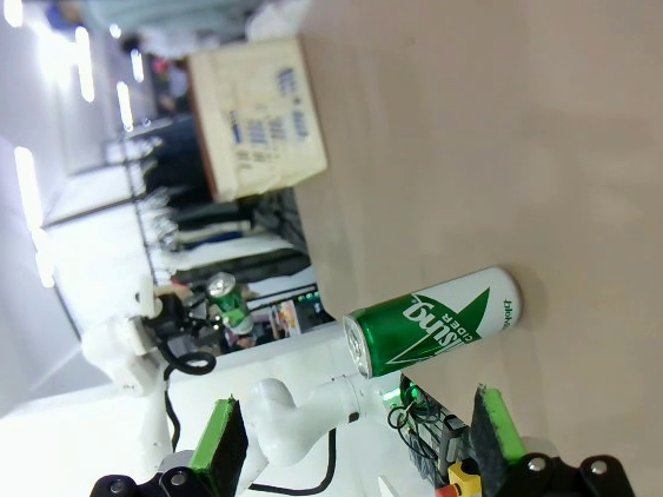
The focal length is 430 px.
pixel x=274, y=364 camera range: 1.81 meters.
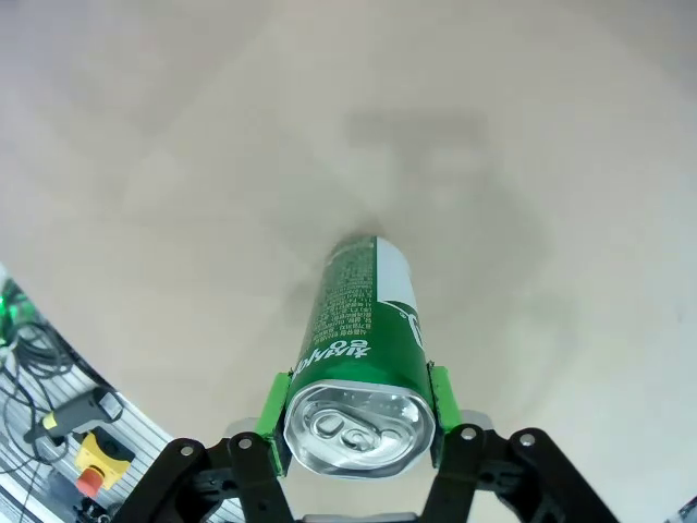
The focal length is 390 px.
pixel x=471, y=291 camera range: 0.26 meters.
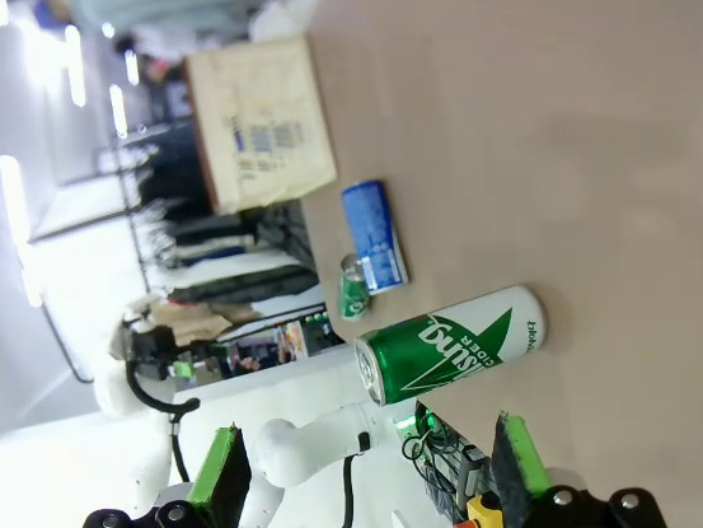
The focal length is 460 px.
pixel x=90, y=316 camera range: 2.10 meters.
